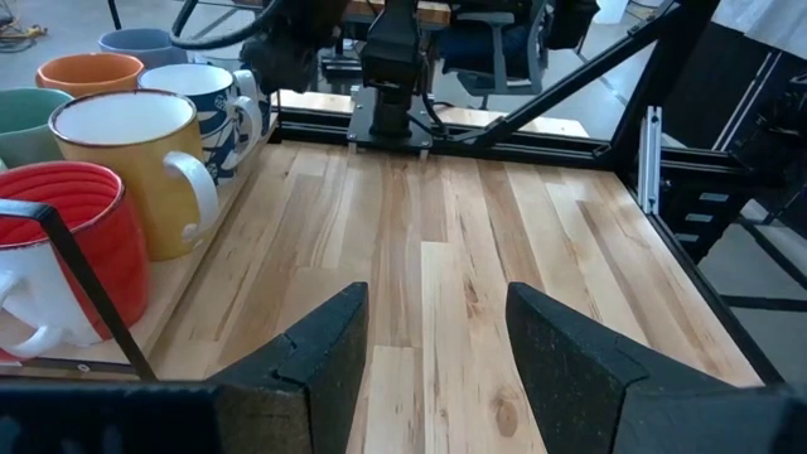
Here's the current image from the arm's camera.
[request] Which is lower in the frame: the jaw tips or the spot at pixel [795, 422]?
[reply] the spot at pixel [795, 422]
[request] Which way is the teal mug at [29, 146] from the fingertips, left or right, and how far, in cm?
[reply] left by 29.7
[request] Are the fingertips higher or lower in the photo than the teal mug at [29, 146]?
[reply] lower
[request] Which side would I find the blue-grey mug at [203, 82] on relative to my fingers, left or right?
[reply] left
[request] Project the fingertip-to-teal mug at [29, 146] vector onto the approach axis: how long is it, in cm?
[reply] 21.2
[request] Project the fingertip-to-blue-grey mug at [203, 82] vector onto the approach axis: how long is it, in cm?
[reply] 31.3
